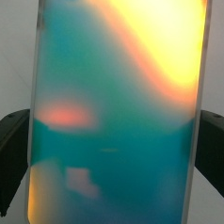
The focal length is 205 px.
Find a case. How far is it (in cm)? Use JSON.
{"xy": [118, 115], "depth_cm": 7.9}
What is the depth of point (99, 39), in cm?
7.8
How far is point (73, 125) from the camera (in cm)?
8.0
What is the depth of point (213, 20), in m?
0.22
